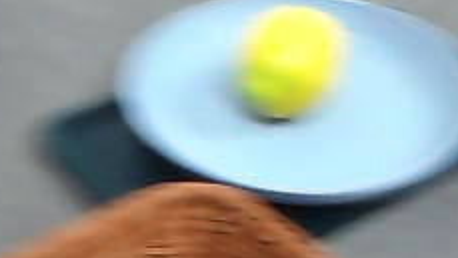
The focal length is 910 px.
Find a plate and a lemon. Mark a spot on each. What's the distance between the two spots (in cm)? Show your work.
Plate: at (411, 109), depth ≈ 54.5 cm
Lemon: at (295, 45), depth ≈ 50.4 cm
Gap across the image ≈ 7.9 cm
Depth gap = 54.5 − 50.4 = 4.1 cm
Distance = √(gap across the image² + depth gap²) = √(7.9² + 4.1²) = 8.9 cm
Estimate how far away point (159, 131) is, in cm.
50.8
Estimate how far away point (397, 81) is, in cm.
56.5
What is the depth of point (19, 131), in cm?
55.2
